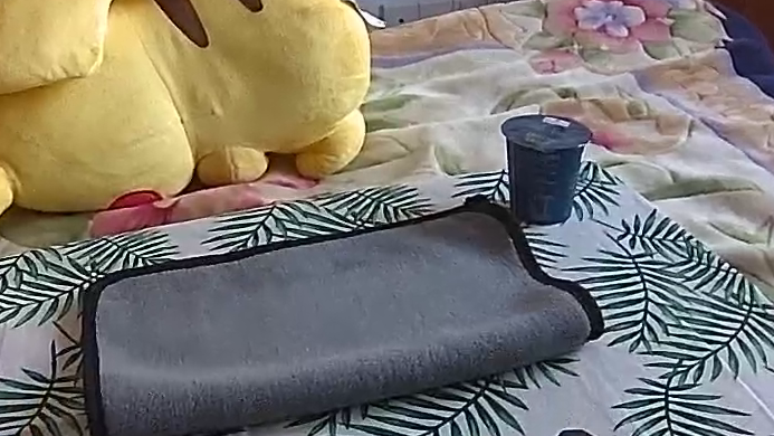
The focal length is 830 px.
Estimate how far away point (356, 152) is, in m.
0.770
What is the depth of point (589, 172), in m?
0.665
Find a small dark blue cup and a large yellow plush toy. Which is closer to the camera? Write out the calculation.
Small dark blue cup: pixel (545, 166), depth ≈ 57.3 cm
Large yellow plush toy: pixel (161, 75), depth ≈ 69.7 cm
Depths: 57.3 < 69.7
Closer: small dark blue cup
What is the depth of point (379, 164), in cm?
76.3
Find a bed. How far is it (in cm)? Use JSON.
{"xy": [720, 96], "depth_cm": 85.5}
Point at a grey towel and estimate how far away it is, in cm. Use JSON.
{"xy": [331, 338], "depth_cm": 47.0}
